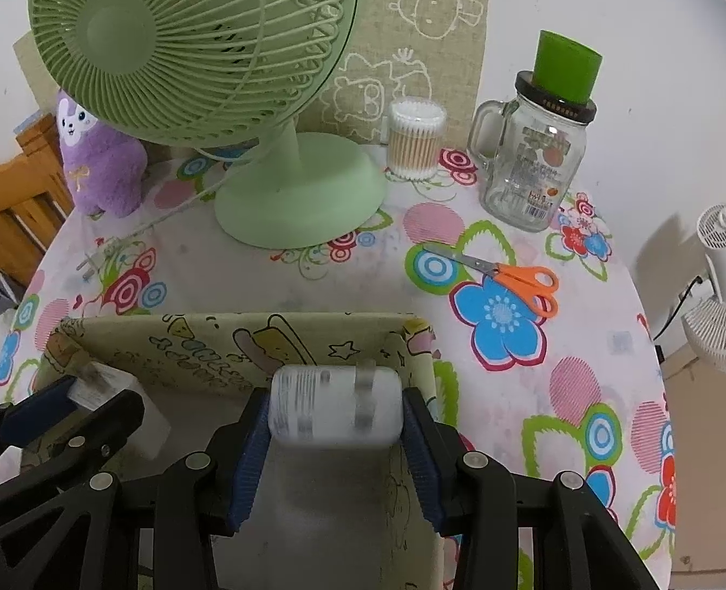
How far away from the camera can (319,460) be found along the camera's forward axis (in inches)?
7.10

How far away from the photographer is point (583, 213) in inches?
12.65

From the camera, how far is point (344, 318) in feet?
0.433

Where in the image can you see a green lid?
(567, 68)

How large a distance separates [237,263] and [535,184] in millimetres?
267

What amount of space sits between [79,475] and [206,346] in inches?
3.37

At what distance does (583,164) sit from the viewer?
0.379m

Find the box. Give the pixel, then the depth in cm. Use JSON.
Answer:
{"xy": [228, 348], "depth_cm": 14.3}

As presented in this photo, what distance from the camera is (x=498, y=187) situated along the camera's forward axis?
280 millimetres

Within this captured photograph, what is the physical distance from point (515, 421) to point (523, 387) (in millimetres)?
26

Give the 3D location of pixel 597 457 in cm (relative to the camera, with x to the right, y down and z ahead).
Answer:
(17.8, 11.5, 18.0)

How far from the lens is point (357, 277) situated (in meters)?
0.264

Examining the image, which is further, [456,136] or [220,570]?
[456,136]

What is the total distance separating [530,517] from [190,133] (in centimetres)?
23.4

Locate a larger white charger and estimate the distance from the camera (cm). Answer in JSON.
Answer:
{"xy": [334, 402], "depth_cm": 10.3}

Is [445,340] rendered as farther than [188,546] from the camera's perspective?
Yes

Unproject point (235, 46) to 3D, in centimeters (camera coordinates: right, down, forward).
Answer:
(-5.1, -10.8, 10.6)

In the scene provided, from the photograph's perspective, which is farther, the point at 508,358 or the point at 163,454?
the point at 508,358

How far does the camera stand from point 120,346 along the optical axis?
0.138 meters

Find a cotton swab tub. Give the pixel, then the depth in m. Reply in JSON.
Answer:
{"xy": [416, 138], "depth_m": 0.293}

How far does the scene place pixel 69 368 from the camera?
0.127 m
